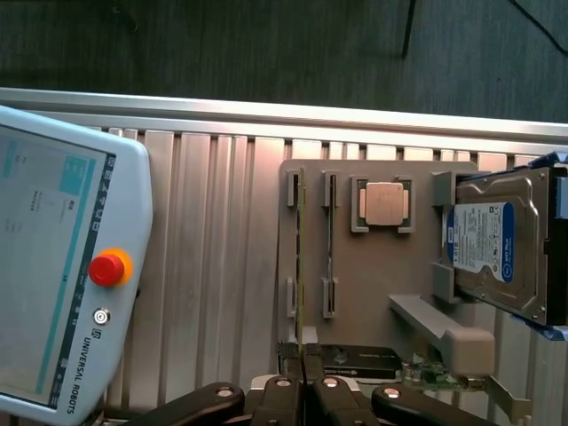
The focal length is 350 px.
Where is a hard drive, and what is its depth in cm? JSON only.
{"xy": [493, 244], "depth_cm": 27.1}
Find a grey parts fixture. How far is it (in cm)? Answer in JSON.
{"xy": [372, 272], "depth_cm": 36.5}
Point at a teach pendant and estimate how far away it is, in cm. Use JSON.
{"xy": [52, 266], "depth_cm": 34.6}
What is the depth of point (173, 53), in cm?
121.2
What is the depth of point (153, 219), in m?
0.376
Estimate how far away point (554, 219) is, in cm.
21.6
